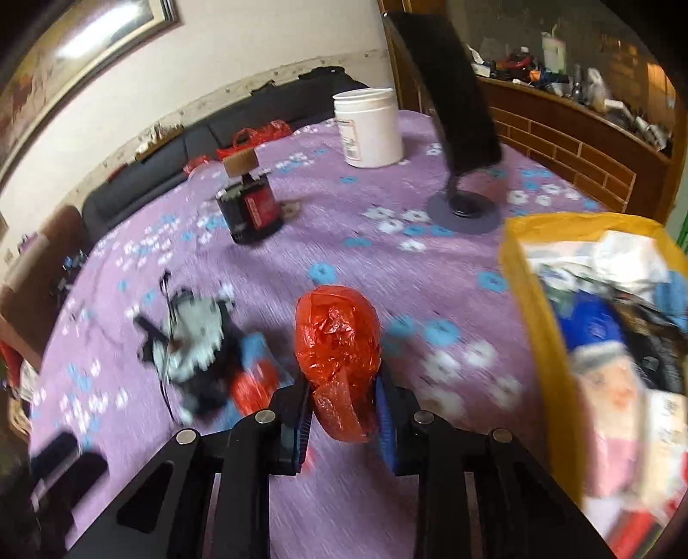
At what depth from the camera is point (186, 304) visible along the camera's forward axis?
0.487ft

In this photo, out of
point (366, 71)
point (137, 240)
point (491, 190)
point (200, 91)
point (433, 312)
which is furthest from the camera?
point (366, 71)

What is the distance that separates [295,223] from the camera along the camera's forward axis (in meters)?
0.27

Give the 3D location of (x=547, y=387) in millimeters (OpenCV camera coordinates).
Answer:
(115, 50, 107)

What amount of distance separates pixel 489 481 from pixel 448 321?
0.12m

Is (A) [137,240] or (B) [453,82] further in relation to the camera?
(A) [137,240]

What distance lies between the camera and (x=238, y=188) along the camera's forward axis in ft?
0.77

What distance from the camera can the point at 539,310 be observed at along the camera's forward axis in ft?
0.39

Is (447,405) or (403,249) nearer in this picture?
(447,405)

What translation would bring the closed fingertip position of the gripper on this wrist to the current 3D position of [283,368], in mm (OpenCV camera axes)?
(-36, 9, 32)

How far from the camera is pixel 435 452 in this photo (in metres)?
0.06

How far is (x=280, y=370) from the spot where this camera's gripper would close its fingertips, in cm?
4.0

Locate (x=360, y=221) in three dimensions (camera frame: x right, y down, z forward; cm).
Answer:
(2.1, -7.4, 25.1)

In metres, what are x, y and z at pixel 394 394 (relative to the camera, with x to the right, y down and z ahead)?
(0.020, 0.036, 0.092)

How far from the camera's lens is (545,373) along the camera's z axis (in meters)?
0.11

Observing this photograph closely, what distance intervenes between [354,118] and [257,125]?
44.22 inches

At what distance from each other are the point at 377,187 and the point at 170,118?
1551 millimetres

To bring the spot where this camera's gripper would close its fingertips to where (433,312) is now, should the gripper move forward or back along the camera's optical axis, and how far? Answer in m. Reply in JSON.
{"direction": "forward", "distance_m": 0.043}

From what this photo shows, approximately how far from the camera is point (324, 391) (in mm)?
94

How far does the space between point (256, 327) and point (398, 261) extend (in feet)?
0.40

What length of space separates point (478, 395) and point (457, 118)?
0.20m

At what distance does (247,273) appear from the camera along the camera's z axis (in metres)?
0.23

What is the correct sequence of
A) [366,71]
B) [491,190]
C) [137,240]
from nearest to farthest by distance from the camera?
[491,190] → [137,240] → [366,71]

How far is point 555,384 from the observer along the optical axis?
3.81 inches

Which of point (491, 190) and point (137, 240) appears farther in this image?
point (137, 240)

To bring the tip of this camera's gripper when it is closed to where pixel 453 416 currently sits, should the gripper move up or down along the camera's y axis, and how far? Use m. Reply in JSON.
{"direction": "down", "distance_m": 0.029}

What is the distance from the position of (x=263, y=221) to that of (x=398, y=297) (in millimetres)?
153
